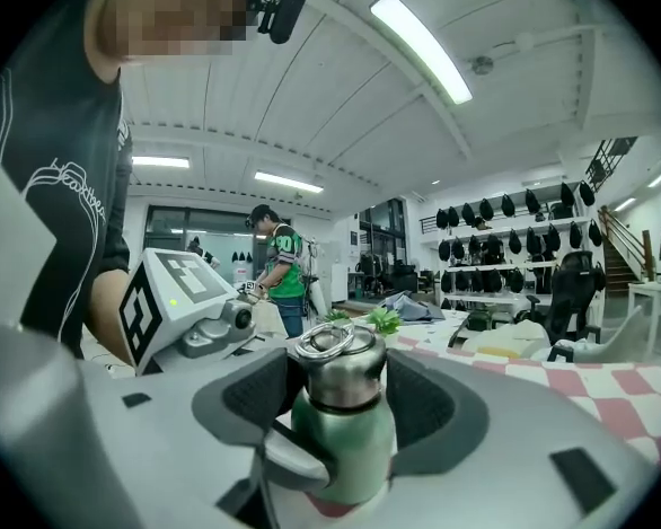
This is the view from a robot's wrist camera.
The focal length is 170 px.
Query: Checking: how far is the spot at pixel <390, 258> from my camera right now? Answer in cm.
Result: roughly 563.1 centimetres
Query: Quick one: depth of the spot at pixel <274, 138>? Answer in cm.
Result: roughly 198.1 centimetres
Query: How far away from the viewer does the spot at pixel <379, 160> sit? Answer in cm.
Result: roughly 254.4 centimetres
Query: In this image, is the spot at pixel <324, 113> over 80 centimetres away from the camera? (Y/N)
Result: Y
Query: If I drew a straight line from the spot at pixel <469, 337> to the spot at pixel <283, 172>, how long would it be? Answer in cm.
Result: roughly 381.6 centimetres
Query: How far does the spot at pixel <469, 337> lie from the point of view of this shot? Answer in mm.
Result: roughly 1599 millimetres
